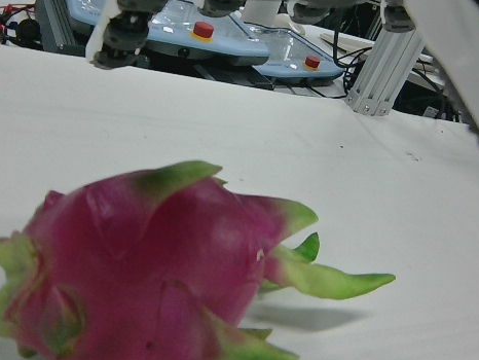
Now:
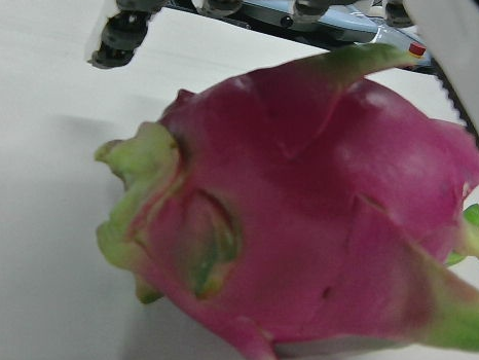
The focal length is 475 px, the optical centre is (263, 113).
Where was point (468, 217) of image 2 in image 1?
[301, 250]
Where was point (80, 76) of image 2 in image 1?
out of view
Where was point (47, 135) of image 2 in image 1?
out of view
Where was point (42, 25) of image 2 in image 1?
out of view
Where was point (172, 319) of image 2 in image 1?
out of view
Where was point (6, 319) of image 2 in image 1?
out of view
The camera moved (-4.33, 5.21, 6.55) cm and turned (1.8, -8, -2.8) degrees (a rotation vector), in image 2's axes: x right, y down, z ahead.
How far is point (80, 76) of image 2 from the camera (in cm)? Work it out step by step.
In image 1: out of view, so can't triangulate
Estimated depth ≈ 31.2 cm
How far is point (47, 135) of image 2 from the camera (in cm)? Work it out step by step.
In image 1: out of view, so can't triangulate
Estimated depth ≈ 25.0 cm
